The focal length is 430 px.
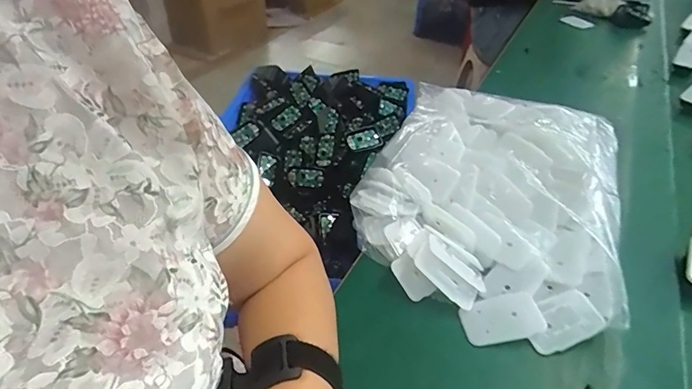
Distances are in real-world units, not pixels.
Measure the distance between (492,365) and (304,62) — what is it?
2.465 meters

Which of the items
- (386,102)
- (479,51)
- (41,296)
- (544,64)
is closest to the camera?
(41,296)

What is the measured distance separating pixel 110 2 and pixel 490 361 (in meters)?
0.368

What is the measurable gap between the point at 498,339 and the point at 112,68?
35.5 cm

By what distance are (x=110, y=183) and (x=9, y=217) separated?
3.7cm

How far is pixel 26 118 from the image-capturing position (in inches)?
6.57

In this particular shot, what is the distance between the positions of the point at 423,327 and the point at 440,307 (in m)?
0.028

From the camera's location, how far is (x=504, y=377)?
1.171 feet

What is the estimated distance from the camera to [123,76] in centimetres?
19.6

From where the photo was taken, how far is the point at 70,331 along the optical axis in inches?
6.72

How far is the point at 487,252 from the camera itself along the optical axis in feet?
1.446

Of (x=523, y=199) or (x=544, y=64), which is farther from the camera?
(x=544, y=64)

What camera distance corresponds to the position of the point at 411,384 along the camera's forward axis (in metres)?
0.358

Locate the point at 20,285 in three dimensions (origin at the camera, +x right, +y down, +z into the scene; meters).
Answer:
(-0.119, 0.033, 0.157)

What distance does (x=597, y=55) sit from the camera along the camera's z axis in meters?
0.945

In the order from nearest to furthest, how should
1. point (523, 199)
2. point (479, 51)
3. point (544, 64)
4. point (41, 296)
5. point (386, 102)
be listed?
point (41, 296)
point (523, 199)
point (386, 102)
point (544, 64)
point (479, 51)

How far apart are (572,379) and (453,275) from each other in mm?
124

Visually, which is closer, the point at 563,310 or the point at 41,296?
the point at 41,296

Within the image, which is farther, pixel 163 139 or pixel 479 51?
pixel 479 51

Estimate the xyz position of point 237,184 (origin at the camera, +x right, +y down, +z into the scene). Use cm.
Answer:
(-6.9, -0.6, 27.3)

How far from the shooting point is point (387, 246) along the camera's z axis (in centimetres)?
44.7

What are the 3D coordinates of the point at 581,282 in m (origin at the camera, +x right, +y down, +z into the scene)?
(0.220, 0.082, 0.403)

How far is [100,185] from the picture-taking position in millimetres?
182
